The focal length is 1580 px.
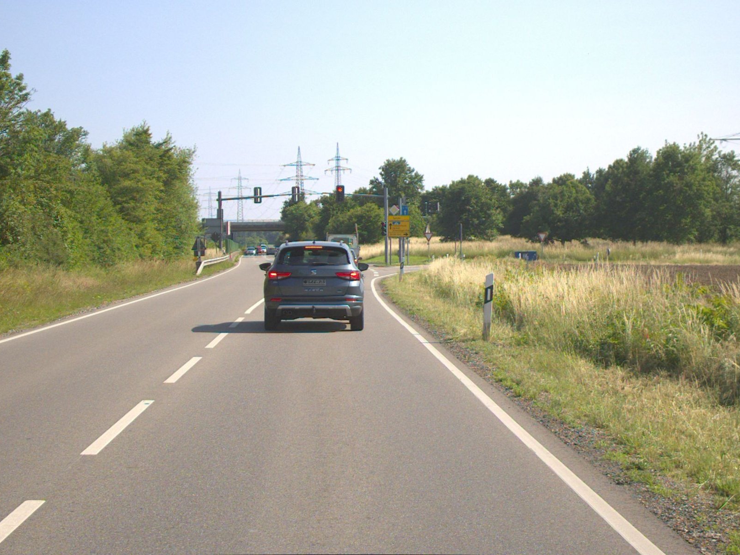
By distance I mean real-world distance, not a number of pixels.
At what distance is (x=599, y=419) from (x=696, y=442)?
1.35 m

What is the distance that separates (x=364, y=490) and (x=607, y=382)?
9.59 meters

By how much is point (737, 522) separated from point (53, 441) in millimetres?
5622

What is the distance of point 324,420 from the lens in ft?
45.0

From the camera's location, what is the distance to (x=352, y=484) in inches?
395

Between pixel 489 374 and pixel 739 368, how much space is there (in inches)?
122

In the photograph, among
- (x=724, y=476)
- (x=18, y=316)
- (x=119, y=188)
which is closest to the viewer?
(x=724, y=476)

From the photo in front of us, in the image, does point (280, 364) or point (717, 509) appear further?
point (280, 364)

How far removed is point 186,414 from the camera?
1424 centimetres

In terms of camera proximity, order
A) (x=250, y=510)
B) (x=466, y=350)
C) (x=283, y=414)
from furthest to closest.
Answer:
(x=466, y=350), (x=283, y=414), (x=250, y=510)

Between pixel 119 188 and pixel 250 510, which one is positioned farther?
pixel 119 188

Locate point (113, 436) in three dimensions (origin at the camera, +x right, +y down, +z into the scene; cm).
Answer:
(-202, 124, 1244)

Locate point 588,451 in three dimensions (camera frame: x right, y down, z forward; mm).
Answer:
(1641, 1300, 11958)

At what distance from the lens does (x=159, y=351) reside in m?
22.3

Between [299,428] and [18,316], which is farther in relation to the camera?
[18,316]

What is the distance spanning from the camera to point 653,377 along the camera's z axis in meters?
19.3

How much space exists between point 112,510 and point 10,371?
995cm

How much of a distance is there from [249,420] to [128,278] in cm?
4062

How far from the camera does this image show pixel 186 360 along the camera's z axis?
805 inches

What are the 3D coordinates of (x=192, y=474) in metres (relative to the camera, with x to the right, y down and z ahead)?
(-1.18, 1.30, 10.54)

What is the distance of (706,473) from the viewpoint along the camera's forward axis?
10.6 metres

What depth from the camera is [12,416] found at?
45.2 ft

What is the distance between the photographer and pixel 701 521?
29.4ft
